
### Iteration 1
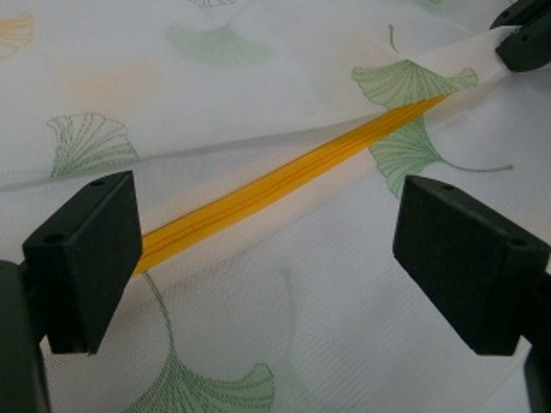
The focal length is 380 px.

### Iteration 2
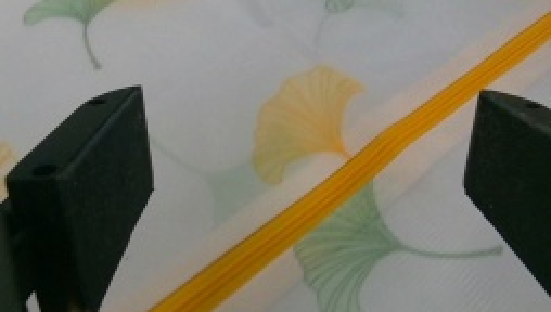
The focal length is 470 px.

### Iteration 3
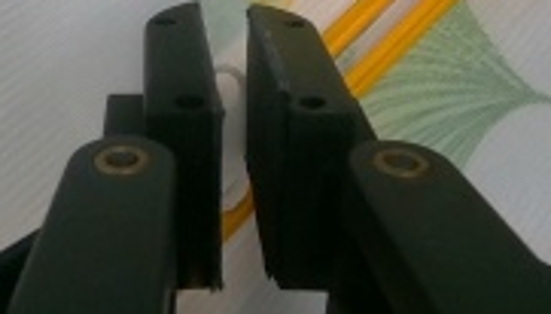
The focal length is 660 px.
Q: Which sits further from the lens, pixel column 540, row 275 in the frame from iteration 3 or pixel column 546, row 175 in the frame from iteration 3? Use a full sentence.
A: As for pixel column 546, row 175 in the frame from iteration 3 and pixel column 540, row 275 in the frame from iteration 3, the farther away is pixel column 546, row 175 in the frame from iteration 3.
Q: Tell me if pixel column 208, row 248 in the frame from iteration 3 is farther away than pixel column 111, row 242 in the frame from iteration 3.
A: yes
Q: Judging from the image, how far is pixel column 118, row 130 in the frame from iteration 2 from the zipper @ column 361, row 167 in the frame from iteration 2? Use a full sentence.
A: The estimated distance from the zipper @ column 361, row 167 in the frame from iteration 2 to pixel column 118, row 130 in the frame from iteration 2 is 9.5 cm.
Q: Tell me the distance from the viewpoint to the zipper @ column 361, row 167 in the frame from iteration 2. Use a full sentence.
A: The camera depth at the zipper @ column 361, row 167 in the frame from iteration 2 is 16.3 cm.
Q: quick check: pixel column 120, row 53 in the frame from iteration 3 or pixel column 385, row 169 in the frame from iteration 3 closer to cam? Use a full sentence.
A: Of the two, pixel column 120, row 53 in the frame from iteration 3 and pixel column 385, row 169 in the frame from iteration 3, the one nearest the camera is pixel column 385, row 169 in the frame from iteration 3.
